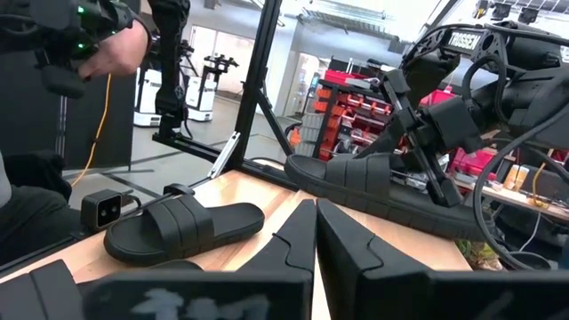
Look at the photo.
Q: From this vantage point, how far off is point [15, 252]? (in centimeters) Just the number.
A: 59.0
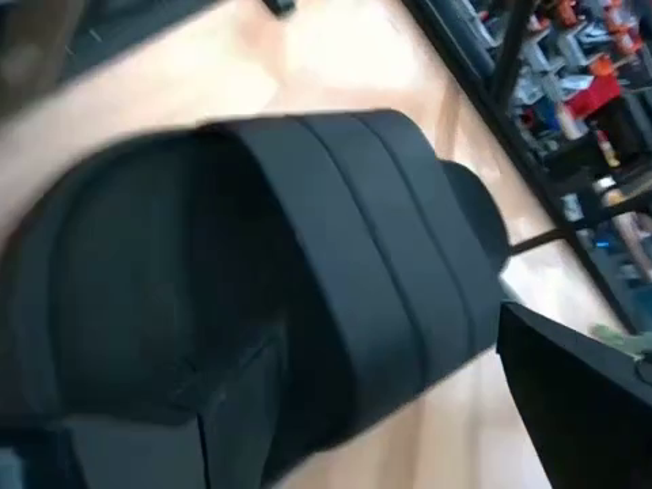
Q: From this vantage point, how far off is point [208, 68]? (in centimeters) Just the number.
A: 19.1
